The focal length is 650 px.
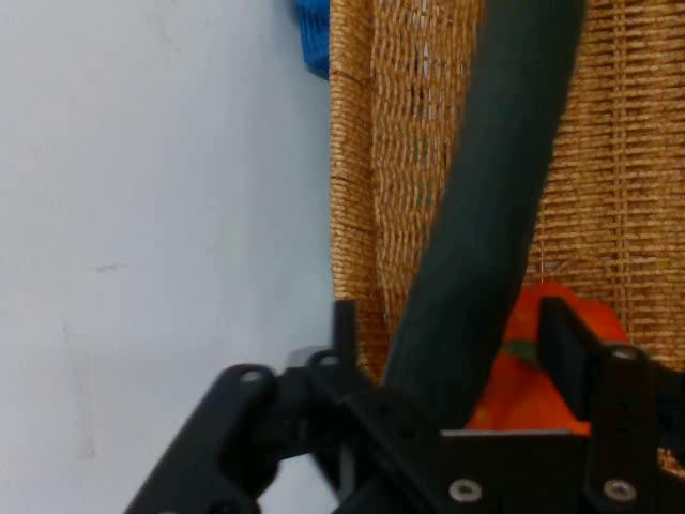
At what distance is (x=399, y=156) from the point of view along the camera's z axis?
0.304 m

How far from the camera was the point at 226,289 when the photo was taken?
40.2cm

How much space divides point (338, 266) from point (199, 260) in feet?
0.431

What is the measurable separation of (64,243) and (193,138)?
0.105 metres

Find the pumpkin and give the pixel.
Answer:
(532, 365)

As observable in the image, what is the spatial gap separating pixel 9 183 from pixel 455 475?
291mm

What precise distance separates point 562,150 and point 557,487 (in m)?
0.217

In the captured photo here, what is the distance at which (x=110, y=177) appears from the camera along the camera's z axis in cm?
35.7

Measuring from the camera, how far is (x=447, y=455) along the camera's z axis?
0.335 ft

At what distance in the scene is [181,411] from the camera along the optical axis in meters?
0.370

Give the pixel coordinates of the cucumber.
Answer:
[487, 214]

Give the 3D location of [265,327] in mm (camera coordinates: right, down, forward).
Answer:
(-50, 46, 421)

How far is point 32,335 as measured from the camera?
317 mm

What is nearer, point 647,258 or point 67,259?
point 647,258

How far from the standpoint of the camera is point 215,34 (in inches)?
16.52

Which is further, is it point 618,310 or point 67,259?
point 67,259

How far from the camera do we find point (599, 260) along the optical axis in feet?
0.922

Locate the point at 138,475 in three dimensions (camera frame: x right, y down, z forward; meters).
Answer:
(-0.109, 0.117, 0.347)

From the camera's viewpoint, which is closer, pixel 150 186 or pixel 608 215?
pixel 608 215
